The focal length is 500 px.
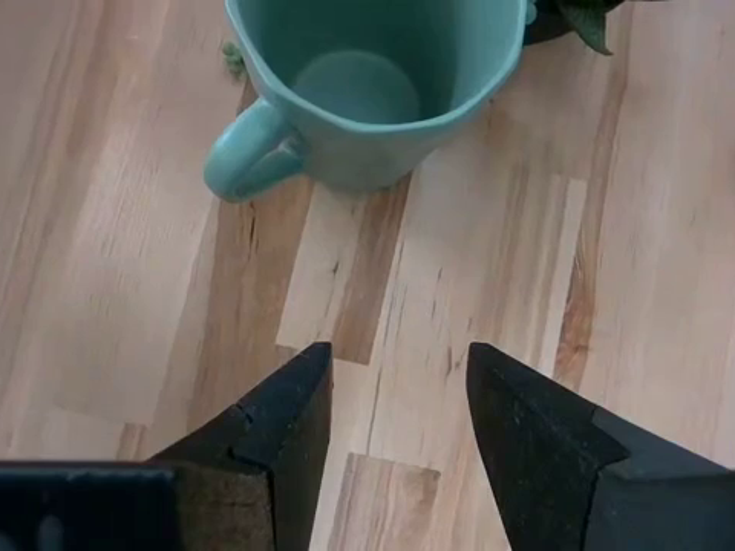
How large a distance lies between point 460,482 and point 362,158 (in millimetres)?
155

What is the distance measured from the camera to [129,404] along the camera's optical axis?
21.6 cm

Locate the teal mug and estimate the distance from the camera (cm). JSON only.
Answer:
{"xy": [359, 77], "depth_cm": 23.8}

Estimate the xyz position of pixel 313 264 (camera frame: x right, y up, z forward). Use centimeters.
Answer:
(-2.5, 0.5, 23.1)

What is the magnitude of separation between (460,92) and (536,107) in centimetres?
8.4

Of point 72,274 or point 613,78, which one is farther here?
point 613,78

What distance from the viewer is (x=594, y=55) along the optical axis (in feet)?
0.844

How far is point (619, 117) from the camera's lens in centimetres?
25.5

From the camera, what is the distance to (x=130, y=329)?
0.219 meters

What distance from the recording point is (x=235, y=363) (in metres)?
0.222

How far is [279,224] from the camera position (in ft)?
0.758

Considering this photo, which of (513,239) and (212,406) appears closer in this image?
(212,406)

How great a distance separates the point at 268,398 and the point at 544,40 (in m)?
0.226

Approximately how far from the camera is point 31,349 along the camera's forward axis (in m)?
0.214

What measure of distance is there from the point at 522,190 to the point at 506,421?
0.597 ft

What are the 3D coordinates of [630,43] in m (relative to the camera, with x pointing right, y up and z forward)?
(0.138, 0.121, 0.260)

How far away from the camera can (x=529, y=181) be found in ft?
0.808

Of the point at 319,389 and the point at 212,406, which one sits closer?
the point at 319,389
